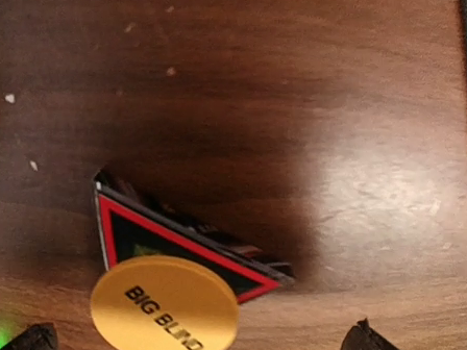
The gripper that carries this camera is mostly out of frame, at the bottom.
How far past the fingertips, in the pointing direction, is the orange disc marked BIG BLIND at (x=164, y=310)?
Around 12 millimeters
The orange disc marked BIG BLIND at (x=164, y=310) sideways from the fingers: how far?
11 millimeters to the left
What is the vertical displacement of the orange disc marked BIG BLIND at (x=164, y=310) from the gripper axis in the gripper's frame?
3 millimeters up
